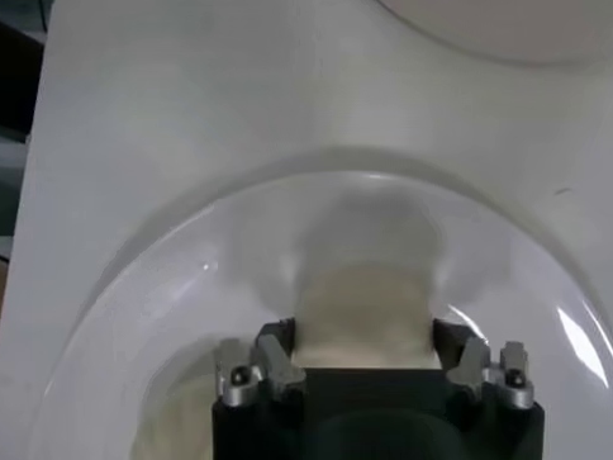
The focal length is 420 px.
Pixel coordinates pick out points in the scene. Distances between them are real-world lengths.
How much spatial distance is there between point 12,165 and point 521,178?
2.769ft

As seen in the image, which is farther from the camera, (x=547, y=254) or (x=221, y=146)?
(x=221, y=146)

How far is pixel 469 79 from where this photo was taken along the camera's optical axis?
26.0cm

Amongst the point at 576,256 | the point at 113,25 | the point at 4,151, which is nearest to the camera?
the point at 576,256

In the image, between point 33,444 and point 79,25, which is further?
point 79,25

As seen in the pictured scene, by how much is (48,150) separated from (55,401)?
0.466 feet

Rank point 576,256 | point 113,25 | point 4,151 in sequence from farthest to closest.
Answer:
point 4,151 > point 113,25 > point 576,256

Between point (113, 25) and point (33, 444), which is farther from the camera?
point (113, 25)

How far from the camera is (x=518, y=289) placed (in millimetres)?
230

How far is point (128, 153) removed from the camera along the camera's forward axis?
0.258 metres

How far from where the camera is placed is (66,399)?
222 millimetres

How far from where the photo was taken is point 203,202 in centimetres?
25.4

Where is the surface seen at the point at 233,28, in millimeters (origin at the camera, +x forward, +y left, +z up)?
(268, 46, 128)

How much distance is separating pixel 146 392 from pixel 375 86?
22.3cm

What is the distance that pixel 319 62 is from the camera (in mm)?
263

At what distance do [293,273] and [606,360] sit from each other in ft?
0.618

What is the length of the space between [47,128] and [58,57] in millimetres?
45

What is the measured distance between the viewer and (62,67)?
10.49 inches

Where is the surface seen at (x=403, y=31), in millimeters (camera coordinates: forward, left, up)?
(265, -63, 130)

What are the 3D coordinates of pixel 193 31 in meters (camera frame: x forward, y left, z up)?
(0.268, 0.071, 0.125)

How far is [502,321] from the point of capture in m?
0.233

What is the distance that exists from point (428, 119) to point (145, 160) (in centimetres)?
17.6

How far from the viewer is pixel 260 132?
25.8 centimetres
